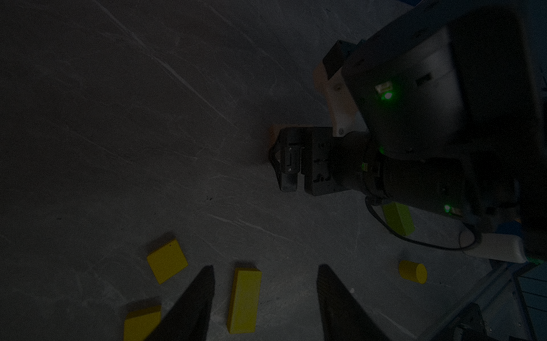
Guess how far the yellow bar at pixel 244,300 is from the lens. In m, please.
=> Roughly 0.223 meters
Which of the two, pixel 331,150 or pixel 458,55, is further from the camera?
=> Pixel 331,150
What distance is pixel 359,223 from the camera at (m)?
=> Roughly 0.332 meters
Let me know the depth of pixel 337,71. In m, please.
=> Roughly 0.196 meters
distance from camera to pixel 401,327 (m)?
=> Roughly 0.332 meters
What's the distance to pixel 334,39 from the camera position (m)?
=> Roughly 0.390 meters
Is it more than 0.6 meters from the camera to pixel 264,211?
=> No
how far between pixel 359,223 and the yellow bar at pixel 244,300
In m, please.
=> Roughly 0.222 meters
